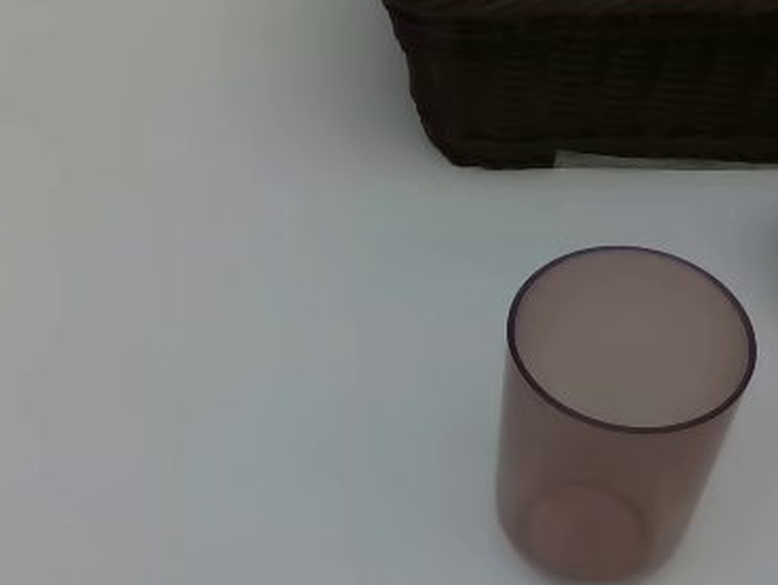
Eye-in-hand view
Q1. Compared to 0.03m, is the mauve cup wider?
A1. Yep.

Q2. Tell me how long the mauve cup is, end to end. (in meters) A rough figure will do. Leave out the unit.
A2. 0.10

